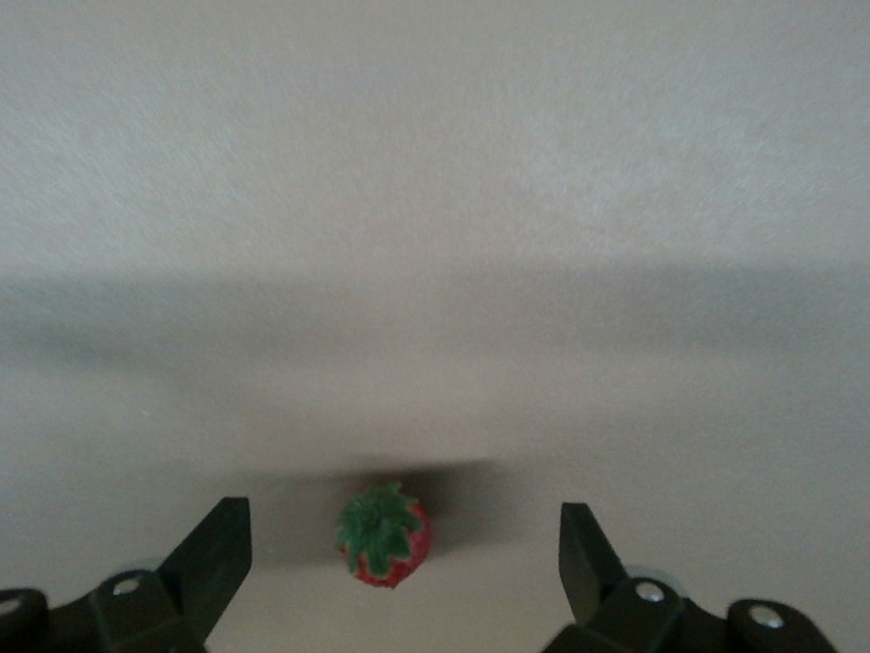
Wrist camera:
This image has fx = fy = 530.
1. Does the small red green-capped strawberry measure less than 0.6 inches from side to side? Reply YES or NO.
NO
2. Please tell me the depth of the small red green-capped strawberry as seen from the camera. (Unit: inches) Digits only.
6.8
